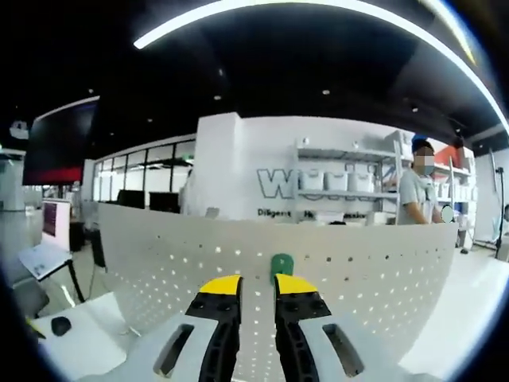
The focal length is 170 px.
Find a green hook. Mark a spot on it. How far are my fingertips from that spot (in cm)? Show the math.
Where the fingertips would meet: pixel (271, 265), depth ≈ 12.8 cm
Green hook: pixel (281, 264), depth ≈ 17.4 cm
Ahead = object depth - fingertip depth = 17.4 - 12.8 = 4.6 cm
Right of the fingertips ≈ 1.6 cm
Down from the fingertips ≈ 1.9 cm
Distance = √(ahead² + right² + down²) = √(4.6² + 1.6² + 1.9²) = 5.2 cm
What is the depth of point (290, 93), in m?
2.043
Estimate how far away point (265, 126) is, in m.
2.706
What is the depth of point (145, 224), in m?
0.221
